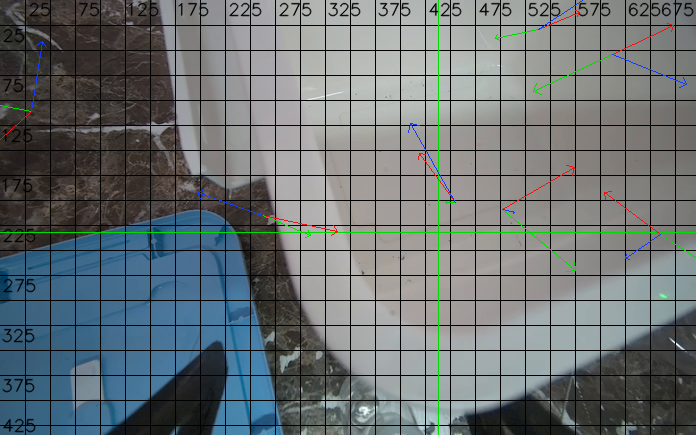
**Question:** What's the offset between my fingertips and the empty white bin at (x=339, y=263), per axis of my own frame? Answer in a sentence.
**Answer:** To touch the empty white bin at (x=339, y=263), the robot must shift its gripper 0.0 inches right, 2.2 inches up and 0.7 inches back.

